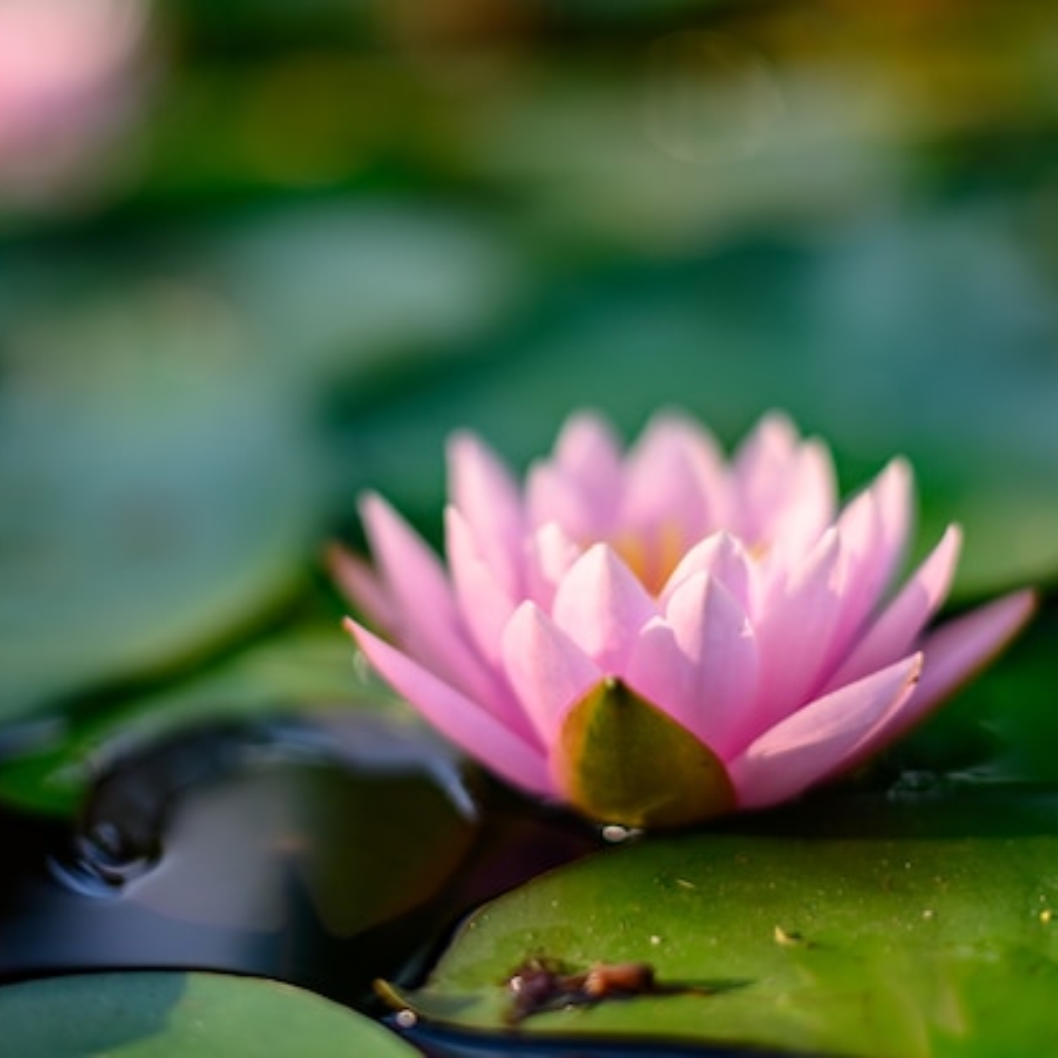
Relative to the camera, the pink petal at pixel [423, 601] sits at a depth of 39 cm.
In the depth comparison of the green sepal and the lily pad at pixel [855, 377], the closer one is the green sepal.
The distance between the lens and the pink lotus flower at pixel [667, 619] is 35 cm.
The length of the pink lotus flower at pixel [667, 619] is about 11 cm.
